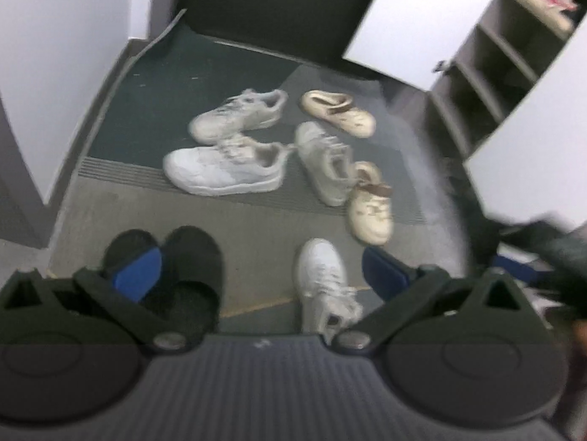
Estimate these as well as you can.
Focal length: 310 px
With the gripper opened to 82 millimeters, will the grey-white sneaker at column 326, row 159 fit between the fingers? no
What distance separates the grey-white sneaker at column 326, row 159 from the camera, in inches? about 30.8 inches
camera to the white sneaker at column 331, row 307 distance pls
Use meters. about 0.529 meters
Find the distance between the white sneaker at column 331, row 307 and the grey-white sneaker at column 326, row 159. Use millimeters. about 382 millimeters
